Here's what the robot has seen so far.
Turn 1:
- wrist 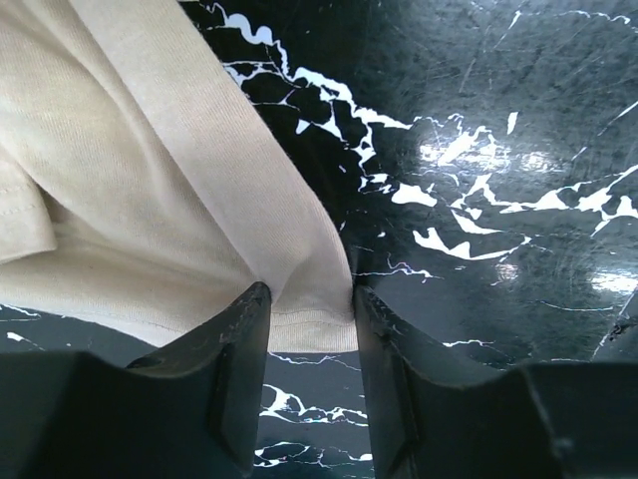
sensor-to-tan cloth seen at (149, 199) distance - 133 mm
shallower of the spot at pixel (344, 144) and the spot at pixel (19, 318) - the spot at pixel (344, 144)
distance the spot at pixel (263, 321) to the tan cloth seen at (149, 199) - 57 mm
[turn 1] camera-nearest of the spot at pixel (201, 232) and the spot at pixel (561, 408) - the spot at pixel (561, 408)
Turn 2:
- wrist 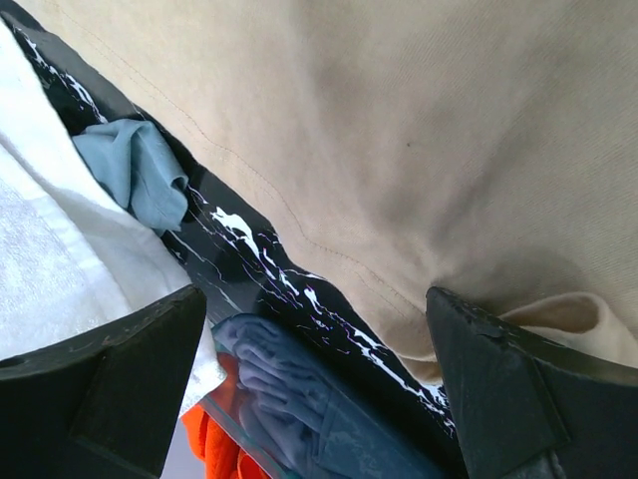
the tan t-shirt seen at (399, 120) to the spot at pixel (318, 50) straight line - 32 mm
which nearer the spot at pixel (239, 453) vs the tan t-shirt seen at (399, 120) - the tan t-shirt seen at (399, 120)
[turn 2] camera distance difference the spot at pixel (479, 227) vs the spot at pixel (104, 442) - 33 mm
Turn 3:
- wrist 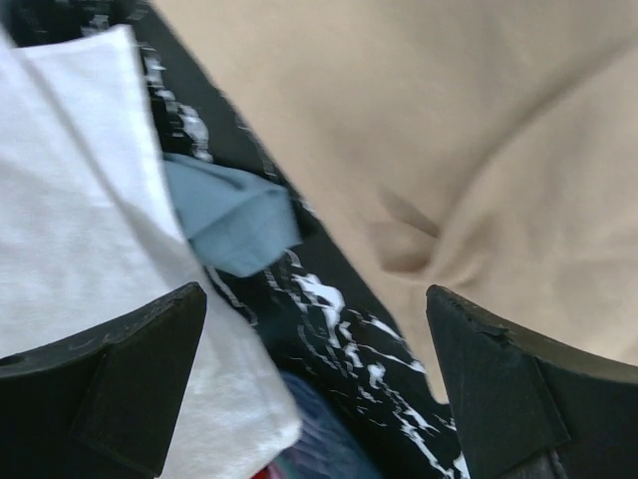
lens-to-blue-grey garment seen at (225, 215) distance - 264 mm
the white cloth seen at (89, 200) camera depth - 267 mm
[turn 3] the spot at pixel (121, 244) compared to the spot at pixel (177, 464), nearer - the spot at pixel (177, 464)
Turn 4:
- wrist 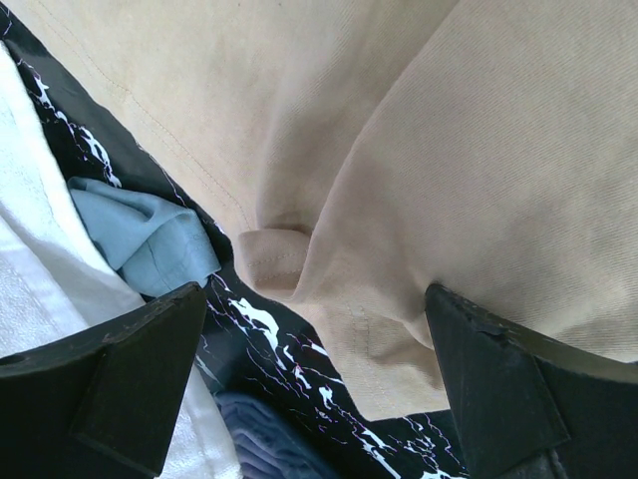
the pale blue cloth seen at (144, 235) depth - 227 mm
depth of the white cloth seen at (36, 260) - 249 mm
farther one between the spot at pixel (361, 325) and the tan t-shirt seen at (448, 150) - the spot at pixel (361, 325)
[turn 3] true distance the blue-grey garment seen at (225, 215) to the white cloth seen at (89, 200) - 95 mm
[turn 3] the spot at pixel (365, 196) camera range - 210 mm
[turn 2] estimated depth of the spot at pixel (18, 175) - 285 mm
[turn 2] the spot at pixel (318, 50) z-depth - 115 mm
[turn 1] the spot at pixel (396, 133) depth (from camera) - 118 mm
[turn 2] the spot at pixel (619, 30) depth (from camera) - 70 mm
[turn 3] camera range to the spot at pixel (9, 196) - 240 mm
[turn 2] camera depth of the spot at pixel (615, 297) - 99 mm
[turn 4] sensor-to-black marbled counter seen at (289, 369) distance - 249 mm
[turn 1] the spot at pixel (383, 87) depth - 111 mm
